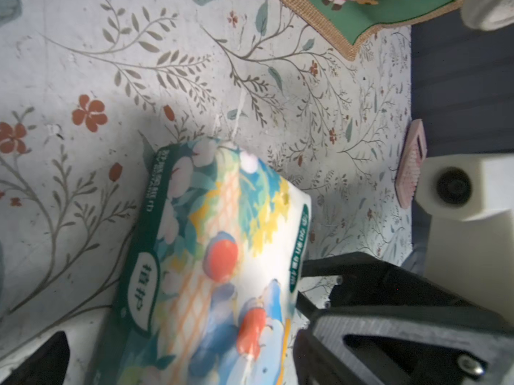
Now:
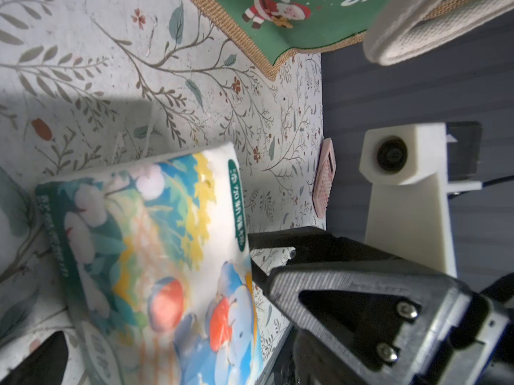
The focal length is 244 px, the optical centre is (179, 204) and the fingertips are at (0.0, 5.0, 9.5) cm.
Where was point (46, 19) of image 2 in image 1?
[173, 30]
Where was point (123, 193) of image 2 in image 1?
[230, 152]
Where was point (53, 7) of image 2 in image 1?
[176, 21]
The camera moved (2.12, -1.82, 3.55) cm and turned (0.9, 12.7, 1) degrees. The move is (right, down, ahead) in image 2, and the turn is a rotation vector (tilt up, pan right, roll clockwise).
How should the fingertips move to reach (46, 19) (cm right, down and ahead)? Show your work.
Match in image 1: (173, 30)
Lens distortion: small
With the camera's turn undone = (173, 30) rotated by (-0.9, -12.7, -1) degrees = (115, 31)
Parallax in x = 115 - 46 = 69 px
Pixels from centre = 115 - 179 = -64 px
Depth = (focal length * move right - pixels from centre * move ahead) / parallax = (244 * 2.12 - (-64) * 3.55) / 69 = (517.28 - (-227.2)) / 69 = 744.48 / 69 = 10.8 cm
Right of the camera ≈ -5.9 cm
Down from the camera ≈ -7.7 cm
From the fingertips = (right, down, depth) - fingertips = (-5.9, -7.7, 10.8) - (0.0, 5.0, 9.5) = (-5.9, -12.7, 1.3) cm
Between the fingers? no
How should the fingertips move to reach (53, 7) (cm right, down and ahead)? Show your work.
Match in image 1: (176, 21)
Lens distortion: small
With the camera's turn undone = (176, 21) rotated by (-0.9, -12.7, -1) degrees = (118, 22)
Parallax in x = 118 - 53 = 65 px
Pixels from centre = 118 - 179 = -61 px
Depth = (focal length * move right - pixels from centre * move ahead) / parallax = (244 * 2.12 - (-61) * 3.55) / 65 = (517.28 - (-216.55)) / 65 = 733.83 / 65 = 11.3 cm
Right of the camera ≈ -5.9 cm
Down from the camera ≈ -8.6 cm
From the fingertips = (right, down, depth) - fingertips = (-5.9, -8.6, 11.3) - (0.0, 5.0, 9.5) = (-5.9, -13.6, 1.8) cm
Between the fingers? no
